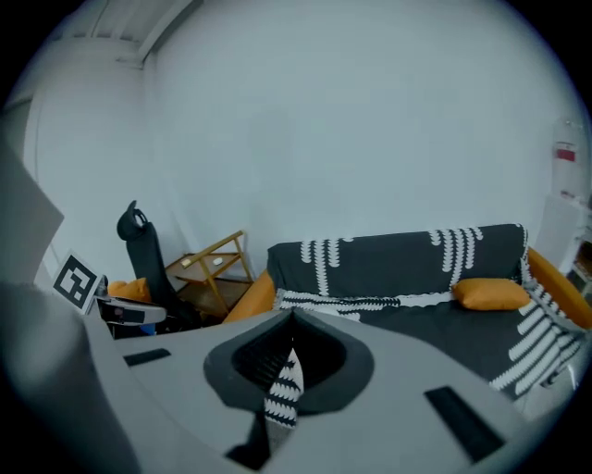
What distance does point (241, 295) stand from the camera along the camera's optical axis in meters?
0.73

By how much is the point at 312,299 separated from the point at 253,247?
0.45 meters

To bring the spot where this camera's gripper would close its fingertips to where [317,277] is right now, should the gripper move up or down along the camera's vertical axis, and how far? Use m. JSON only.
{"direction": "down", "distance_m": 0.130}

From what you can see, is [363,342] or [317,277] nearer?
[363,342]

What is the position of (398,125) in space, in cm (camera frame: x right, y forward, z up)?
(38.5, 36.0, 42.4)

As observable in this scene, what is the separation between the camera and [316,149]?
0.50 m

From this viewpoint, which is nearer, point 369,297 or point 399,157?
point 399,157

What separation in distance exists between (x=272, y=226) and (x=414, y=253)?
26.77 inches

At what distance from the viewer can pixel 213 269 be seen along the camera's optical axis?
63.3 centimetres

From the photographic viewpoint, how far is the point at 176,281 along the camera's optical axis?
2.804ft

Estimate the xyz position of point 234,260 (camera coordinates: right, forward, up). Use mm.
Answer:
(-324, 709, -114)

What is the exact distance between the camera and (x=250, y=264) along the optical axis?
88.7cm

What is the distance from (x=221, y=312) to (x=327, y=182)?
805 millimetres

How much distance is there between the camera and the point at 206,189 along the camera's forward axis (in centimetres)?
75.4

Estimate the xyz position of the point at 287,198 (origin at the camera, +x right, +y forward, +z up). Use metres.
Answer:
(-0.036, 0.634, 0.190)

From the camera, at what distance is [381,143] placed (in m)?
0.41

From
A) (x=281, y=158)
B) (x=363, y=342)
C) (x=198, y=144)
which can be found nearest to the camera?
(x=363, y=342)

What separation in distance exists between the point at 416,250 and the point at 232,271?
107.7cm

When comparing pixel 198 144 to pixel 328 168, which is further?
pixel 198 144

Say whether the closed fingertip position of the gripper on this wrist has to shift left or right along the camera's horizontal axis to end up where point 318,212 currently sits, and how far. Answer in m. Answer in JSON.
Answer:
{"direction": "right", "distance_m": 0.114}

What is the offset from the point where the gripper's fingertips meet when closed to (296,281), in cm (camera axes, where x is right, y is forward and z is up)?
(1.5, 59.1, -16.6)

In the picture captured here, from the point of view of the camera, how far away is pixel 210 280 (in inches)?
21.29

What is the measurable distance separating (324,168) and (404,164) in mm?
322

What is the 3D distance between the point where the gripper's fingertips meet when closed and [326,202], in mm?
545

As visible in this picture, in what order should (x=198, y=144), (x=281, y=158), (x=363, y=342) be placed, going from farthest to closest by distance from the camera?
(x=198, y=144) > (x=281, y=158) > (x=363, y=342)

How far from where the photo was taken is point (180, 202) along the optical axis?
88.1cm

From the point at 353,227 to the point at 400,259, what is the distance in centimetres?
24.7
